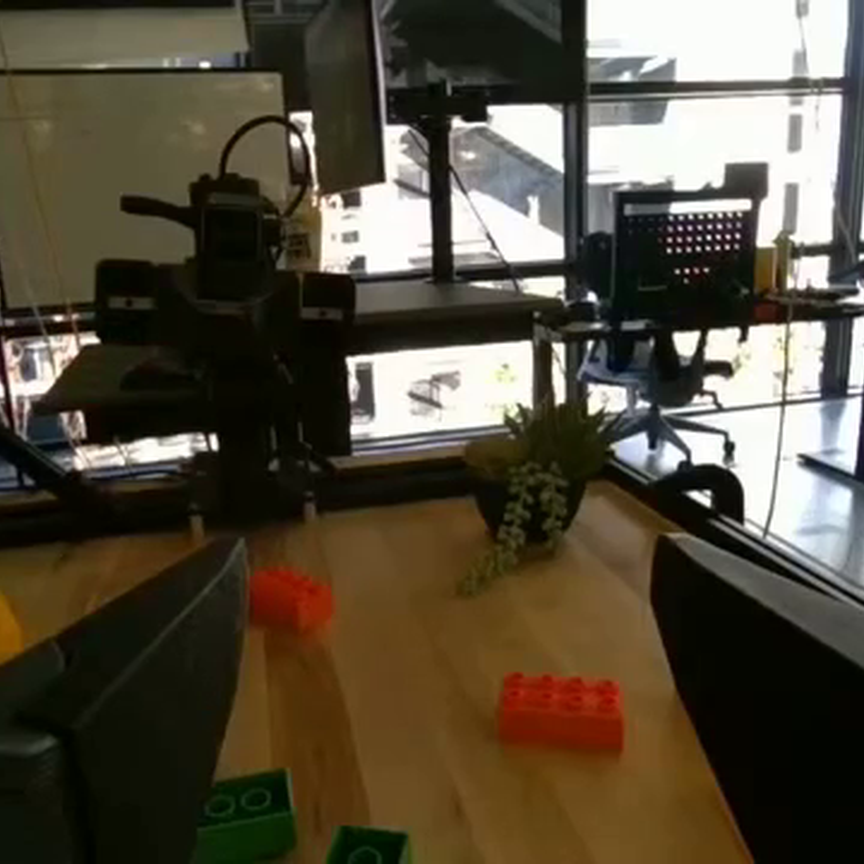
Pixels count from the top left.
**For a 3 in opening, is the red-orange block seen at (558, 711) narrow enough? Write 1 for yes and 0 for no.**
1

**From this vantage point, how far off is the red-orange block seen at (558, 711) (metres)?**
0.401 m

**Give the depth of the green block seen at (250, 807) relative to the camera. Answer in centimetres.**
34.3 cm

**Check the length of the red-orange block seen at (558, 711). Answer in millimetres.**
63 mm

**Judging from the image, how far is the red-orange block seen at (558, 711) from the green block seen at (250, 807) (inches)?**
6.3 in

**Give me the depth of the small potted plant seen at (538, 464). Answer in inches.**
25.0 in

